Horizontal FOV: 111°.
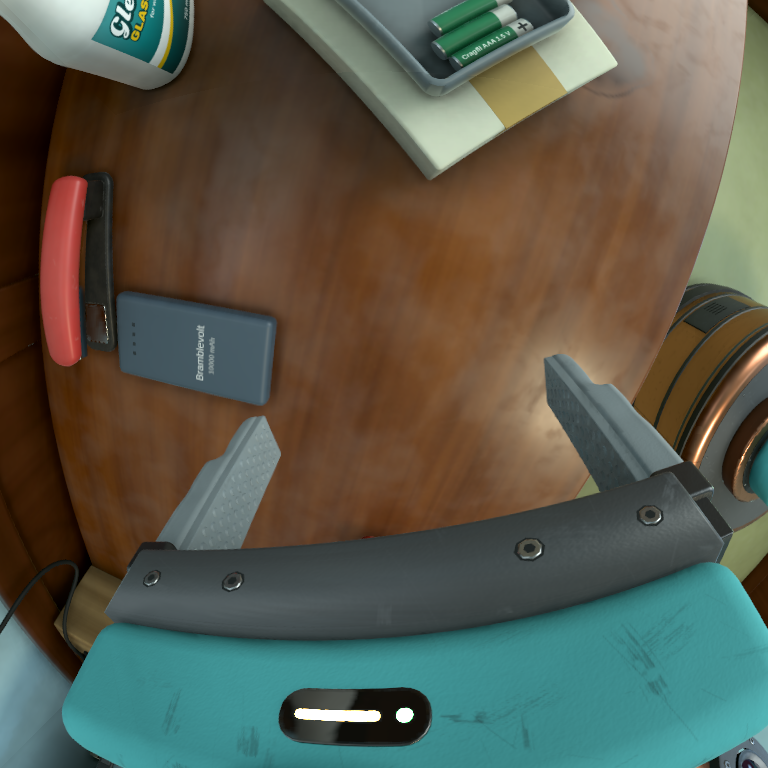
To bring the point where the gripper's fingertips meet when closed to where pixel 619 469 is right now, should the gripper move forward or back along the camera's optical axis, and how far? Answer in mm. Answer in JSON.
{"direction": "back", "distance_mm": 69}

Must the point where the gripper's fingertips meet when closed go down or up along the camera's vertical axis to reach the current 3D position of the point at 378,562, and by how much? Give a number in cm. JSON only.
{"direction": "down", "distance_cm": 1.9}

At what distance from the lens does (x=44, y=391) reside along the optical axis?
33.4 centimetres

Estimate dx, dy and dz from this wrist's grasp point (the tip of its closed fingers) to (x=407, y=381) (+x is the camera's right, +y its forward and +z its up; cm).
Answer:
(0.9, 13.7, 1.2)

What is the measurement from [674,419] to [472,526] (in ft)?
2.852

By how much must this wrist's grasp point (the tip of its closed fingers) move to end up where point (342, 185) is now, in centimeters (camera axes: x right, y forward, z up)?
(-3.4, 8.0, 13.7)

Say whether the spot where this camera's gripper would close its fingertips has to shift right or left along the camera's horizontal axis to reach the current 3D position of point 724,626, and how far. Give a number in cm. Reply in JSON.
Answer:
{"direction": "right", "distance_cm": 3.4}

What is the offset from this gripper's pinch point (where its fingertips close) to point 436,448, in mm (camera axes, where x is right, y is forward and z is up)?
(34, 160, -42)

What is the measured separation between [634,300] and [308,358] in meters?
0.248

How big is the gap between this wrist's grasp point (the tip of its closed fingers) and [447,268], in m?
0.136

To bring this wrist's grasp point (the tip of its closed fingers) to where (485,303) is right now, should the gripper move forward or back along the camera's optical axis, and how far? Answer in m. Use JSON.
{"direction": "forward", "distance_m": 0.109}

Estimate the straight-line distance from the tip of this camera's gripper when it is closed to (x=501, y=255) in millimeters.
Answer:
151

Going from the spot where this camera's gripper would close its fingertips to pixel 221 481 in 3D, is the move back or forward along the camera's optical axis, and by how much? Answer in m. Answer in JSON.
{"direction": "back", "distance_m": 0.035}

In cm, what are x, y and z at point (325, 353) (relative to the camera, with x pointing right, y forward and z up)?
(-4.2, 28.2, 2.2)

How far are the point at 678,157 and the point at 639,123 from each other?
0.041 metres

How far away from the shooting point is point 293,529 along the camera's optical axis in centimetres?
36.1

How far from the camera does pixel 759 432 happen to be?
53.4 cm

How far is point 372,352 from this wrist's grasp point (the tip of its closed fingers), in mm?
133

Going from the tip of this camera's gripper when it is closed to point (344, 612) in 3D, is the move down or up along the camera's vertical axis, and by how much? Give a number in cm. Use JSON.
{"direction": "down", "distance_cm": 2.4}

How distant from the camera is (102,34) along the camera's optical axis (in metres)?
0.109
